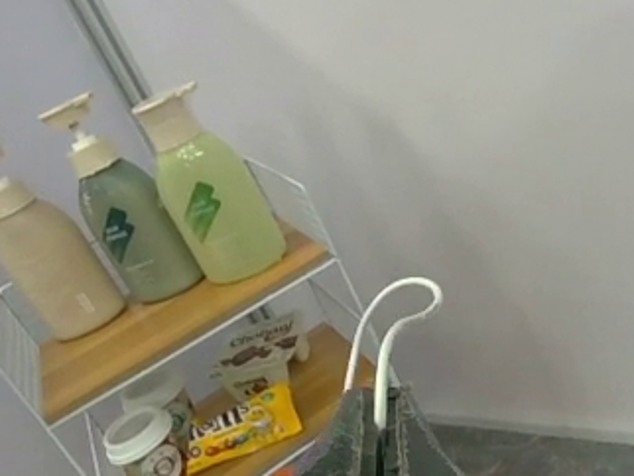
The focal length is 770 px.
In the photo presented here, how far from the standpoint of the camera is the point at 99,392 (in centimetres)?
67.9

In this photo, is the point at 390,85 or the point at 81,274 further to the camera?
the point at 390,85

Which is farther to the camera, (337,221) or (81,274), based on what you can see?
(337,221)

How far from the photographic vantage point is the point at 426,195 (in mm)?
913

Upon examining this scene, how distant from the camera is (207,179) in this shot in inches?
27.85

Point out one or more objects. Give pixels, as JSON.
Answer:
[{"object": "white cable", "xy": [384, 358]}]

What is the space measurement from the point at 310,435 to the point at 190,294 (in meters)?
0.184

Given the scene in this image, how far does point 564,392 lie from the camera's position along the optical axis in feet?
3.126

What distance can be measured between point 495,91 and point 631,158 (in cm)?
15.2

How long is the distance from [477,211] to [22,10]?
595 mm

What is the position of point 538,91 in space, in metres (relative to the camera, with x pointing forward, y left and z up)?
(0.758, -0.219, 0.144)

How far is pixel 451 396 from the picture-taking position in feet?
3.512

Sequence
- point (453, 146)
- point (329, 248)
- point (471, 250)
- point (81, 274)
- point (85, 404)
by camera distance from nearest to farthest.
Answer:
point (85, 404) → point (329, 248) → point (81, 274) → point (453, 146) → point (471, 250)

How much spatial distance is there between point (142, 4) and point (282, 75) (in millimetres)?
216

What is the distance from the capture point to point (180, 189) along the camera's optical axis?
2.340ft

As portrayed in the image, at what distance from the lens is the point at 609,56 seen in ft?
2.286

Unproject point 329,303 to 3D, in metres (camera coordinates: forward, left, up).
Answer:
(0.937, -0.017, -0.081)

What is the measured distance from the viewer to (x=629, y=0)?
0.661m
